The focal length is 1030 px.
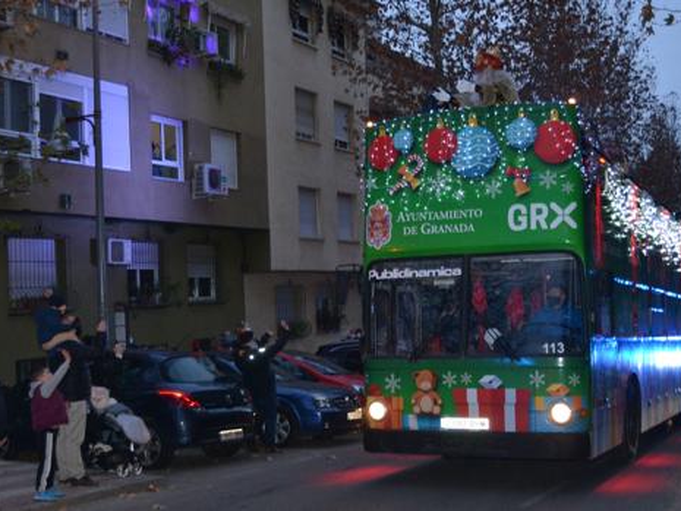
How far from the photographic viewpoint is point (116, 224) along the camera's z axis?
22649 millimetres

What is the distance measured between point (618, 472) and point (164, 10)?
1608 centimetres

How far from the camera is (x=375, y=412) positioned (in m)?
10.5

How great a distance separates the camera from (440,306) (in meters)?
10.3

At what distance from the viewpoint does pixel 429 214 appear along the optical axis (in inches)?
416

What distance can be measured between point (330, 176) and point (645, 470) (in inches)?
765

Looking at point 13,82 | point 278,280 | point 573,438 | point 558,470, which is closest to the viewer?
point 573,438

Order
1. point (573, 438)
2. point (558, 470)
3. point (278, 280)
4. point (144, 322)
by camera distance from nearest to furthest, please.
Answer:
1. point (573, 438)
2. point (558, 470)
3. point (144, 322)
4. point (278, 280)

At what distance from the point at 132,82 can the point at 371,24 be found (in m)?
9.08

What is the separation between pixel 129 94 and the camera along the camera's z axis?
2201 centimetres

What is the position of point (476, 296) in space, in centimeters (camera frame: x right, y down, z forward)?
(135, 41, 1014)

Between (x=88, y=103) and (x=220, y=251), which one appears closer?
(x=88, y=103)

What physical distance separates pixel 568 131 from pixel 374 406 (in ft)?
11.1

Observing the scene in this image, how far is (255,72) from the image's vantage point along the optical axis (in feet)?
87.5

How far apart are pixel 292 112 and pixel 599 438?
1921cm

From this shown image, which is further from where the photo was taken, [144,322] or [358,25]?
[358,25]

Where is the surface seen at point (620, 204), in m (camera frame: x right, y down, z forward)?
(3.21, -0.59, 11.79)

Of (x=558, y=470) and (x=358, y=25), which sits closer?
(x=558, y=470)

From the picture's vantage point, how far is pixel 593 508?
935cm

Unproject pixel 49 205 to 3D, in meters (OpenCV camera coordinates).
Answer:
(-5.60, -0.96, 19.66)

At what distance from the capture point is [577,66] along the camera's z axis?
26.2 metres

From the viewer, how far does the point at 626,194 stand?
12.2 meters

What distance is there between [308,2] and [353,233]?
7.13 m
